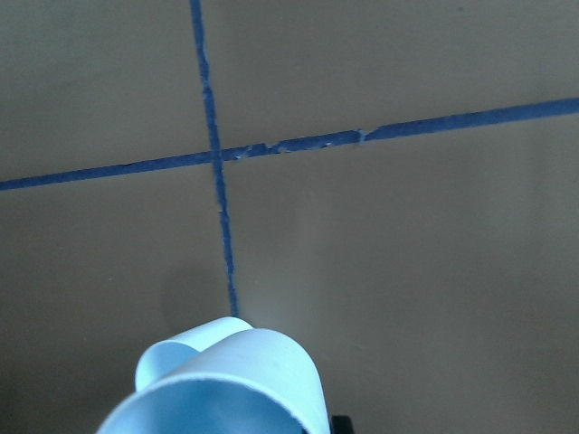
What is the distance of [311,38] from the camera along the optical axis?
1.045 ft

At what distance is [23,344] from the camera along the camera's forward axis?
467 millimetres

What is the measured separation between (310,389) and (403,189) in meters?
0.18

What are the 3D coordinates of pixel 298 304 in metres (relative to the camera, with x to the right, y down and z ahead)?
(0.006, 0.073, 0.346)

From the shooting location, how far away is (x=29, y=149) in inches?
16.95

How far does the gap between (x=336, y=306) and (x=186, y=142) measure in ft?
0.62

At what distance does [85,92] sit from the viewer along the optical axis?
0.40 m

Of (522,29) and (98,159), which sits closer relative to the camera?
(522,29)

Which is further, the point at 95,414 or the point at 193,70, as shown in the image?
the point at 95,414

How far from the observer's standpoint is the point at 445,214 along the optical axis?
0.30 metres

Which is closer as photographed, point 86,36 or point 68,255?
point 86,36

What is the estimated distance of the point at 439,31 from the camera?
11.33 inches

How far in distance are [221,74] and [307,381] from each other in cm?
26.5

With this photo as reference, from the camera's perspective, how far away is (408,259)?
0.31 m

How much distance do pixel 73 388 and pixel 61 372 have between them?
0.02 meters

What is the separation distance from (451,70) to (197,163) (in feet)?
0.70

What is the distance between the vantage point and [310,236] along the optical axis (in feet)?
1.10

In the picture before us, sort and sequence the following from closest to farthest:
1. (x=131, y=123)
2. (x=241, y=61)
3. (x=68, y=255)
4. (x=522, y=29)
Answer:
(x=522, y=29) < (x=241, y=61) < (x=131, y=123) < (x=68, y=255)

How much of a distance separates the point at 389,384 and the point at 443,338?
0.189ft

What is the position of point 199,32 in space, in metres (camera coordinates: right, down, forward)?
(-0.076, -0.154, 0.350)

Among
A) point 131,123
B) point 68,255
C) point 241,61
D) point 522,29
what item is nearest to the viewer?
point 522,29

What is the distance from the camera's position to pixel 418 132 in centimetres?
30.0

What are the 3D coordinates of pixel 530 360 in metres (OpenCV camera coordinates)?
(0.167, 0.101, 0.291)
